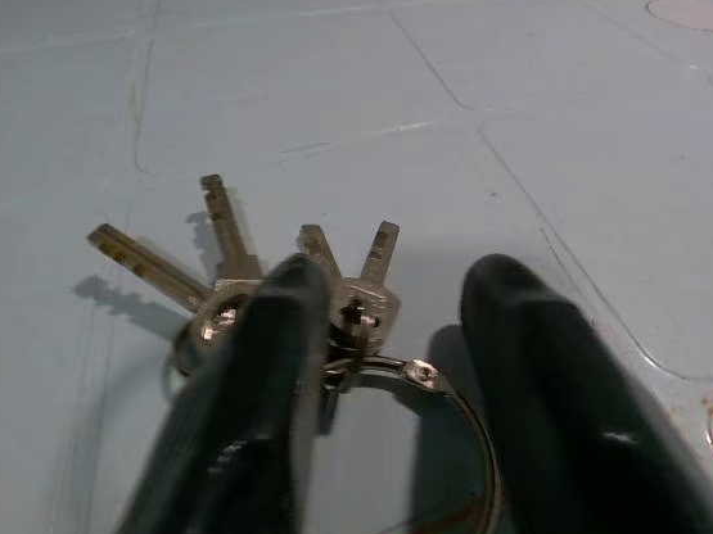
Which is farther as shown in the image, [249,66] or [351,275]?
[249,66]

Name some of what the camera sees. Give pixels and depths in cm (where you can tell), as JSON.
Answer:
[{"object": "thin metal ring", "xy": [454, 425]}, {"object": "key heads", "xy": [337, 299], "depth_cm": 11.1}]

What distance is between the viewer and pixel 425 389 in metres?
0.100

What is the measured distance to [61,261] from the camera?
0.413 ft

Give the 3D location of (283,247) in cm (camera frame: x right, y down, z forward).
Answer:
(-1.8, -0.5, 13.0)

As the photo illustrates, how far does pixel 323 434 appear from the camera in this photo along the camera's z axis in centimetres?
9.7

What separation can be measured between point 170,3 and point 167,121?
0.120 meters

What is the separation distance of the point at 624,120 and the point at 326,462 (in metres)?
0.162

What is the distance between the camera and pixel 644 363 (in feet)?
0.361

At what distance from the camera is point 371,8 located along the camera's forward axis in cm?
25.5

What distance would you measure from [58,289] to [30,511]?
51 mm

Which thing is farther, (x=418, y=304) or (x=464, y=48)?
(x=464, y=48)

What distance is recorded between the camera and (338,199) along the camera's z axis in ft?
0.477

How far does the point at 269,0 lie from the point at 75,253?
0.190m

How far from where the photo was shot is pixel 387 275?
12.5 cm

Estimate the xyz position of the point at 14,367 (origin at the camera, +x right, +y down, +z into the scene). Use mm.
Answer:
(-69, 20, 105)

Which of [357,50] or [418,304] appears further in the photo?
[357,50]

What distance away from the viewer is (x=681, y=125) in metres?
0.182
